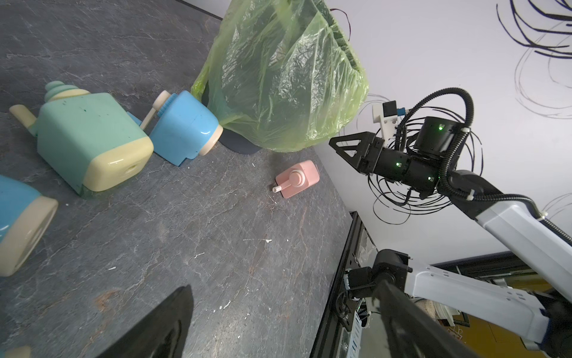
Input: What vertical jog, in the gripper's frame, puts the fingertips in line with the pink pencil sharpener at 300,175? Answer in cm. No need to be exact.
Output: The up/down offset of the pink pencil sharpener at 300,175 from the tool axis, in gripper coordinates, is 9 centimeters down.
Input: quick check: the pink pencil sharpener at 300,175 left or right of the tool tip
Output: Going by the photo, right.
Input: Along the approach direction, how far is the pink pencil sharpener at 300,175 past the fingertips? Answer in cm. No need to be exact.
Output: Still 31 centimeters.
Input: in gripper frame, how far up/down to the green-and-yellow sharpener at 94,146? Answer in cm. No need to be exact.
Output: In the gripper's frame, the vertical correction needed to align with the green-and-yellow sharpener at 94,146 is 4 centimeters up.
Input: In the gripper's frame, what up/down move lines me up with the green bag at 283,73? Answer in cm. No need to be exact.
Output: For the arm to point straight at the green bag at 283,73, its up/down shift in the gripper frame is 9 centimeters up.
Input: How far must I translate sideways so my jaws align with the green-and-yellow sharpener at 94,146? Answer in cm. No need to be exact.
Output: Roughly 15 centimeters left for the green-and-yellow sharpener at 94,146.
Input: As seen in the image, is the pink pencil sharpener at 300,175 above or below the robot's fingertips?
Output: In the image, the pink pencil sharpener at 300,175 is above the robot's fingertips.
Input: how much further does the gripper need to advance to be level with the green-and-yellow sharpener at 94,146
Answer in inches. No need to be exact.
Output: Something like 4 inches.
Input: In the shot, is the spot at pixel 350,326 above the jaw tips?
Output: No.
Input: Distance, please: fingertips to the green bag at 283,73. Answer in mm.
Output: That's about 207 millimeters.
